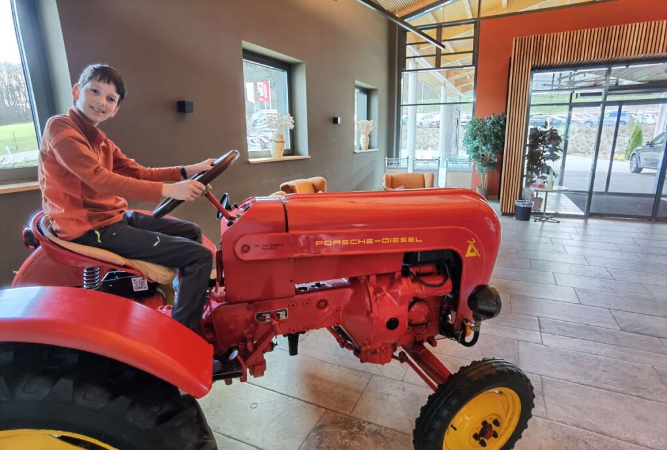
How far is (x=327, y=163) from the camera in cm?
581

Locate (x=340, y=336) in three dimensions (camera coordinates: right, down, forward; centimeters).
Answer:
(3, 51, 164)

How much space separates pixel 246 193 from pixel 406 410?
9.44 feet

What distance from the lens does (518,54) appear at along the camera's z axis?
18.9 ft

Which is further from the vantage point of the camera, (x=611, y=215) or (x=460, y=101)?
(x=460, y=101)

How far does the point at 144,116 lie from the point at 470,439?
2899mm

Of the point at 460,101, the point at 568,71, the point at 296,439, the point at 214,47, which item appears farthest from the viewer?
the point at 460,101

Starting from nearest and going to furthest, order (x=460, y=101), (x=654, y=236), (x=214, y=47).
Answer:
(x=214, y=47), (x=654, y=236), (x=460, y=101)

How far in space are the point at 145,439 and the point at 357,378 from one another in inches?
51.1

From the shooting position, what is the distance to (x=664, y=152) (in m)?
5.66

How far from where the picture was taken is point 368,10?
7035 millimetres

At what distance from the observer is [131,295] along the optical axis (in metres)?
1.66

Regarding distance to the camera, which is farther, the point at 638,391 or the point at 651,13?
the point at 651,13

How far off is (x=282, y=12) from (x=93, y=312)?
14.2 ft

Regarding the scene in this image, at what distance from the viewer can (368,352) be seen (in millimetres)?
1508

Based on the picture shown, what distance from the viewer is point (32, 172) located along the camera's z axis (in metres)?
2.25

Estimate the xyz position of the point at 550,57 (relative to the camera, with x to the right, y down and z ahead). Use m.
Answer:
(3.40, -2.63, 5.58)

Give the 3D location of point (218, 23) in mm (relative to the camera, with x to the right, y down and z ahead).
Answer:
(-1083, -1896, 3352)

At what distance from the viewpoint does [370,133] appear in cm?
797

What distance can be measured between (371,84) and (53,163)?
6.95 meters

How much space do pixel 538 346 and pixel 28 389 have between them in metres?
2.52

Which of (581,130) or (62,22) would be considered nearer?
(62,22)

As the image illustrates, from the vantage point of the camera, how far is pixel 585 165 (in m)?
6.15
